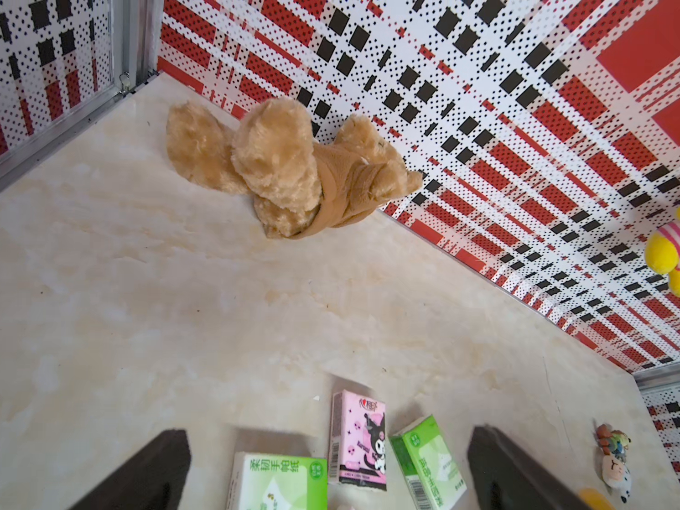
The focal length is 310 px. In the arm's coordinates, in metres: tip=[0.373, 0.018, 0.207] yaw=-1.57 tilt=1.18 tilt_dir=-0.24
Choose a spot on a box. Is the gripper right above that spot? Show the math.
Box: at (276, 500)
Where the gripper would land: (199, 486)
Error right in the image ≈ 0.052 m
Error up in the image ≈ -0.008 m
Image right, in the arm's axes = (cos(yaw), sin(yaw)) = (cos(-1.57), sin(-1.57)) = (0.001, -1.000)
Image up, in the arm's axes = (-sin(yaw), cos(yaw)) = (1.000, 0.001)
Move = error right × image right + error up × image up = 0.052 × (0.001, -1.000) + (-0.008) × (1.000, 0.001) = (-0.008, -0.052) m
Goal = tip + move = (0.373, 0.018) + (-0.008, -0.052) = (0.365, -0.034) m
Length of the move = √((-0.008)² + (-0.052)²) = 0.053 m
Lined up (within 0.02 m)? 0.053 ≥ 0.02, so no
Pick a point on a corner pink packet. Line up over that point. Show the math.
Corner pink packet: at (358, 436)
Where the gripper would land: (199, 486)
Error right in the image ≈ 0.127 m
Error up in the image ≈ 0.038 m
Image right, in the arm's axes = (cos(yaw), sin(yaw)) = (cos(-1.57), sin(-1.57)) = (0.001, -1.000)
Image up, in the arm's axes = (-sin(yaw), cos(yaw)) = (1.000, 0.001)
Move = error right × image right + error up × image up = 0.127 × (0.001, -1.000) + 0.038 × (1.000, 0.001) = (0.038, -0.127) m
Goal = tip + move = (0.373, 0.018) + (0.038, -0.127) = (0.411, -0.109) m
Length of the move = √(0.038² + (-0.127)²) = 0.133 m
Already lined up (within 0.02 m)? 0.133 ≥ 0.02, so no
